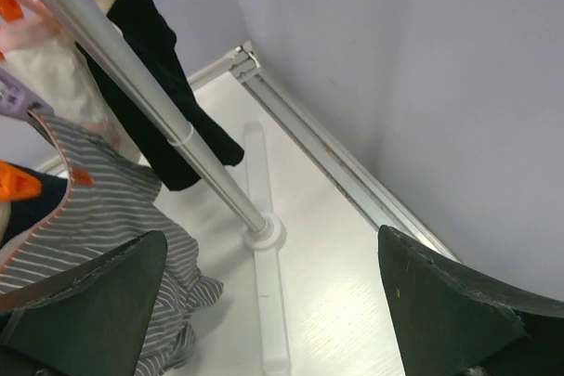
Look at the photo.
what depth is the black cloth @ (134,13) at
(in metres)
Its depth is about 0.398 m.

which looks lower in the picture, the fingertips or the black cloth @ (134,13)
In the picture, the fingertips appear lower than the black cloth @ (134,13).

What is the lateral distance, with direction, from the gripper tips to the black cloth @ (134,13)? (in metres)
0.156 m to the left to line up with the black cloth @ (134,13).

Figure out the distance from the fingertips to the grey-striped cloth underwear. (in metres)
I'd put it at 0.181 m.

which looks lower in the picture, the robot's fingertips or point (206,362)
Point (206,362) is lower in the picture.

